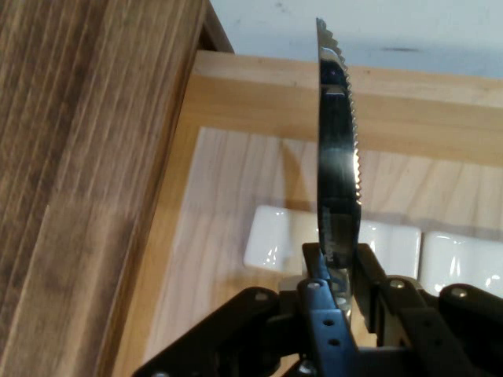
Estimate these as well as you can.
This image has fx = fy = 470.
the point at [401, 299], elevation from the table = 67 mm
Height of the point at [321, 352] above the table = 97 mm
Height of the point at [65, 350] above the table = 0 mm
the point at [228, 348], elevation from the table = 88 mm
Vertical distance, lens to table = 206 mm
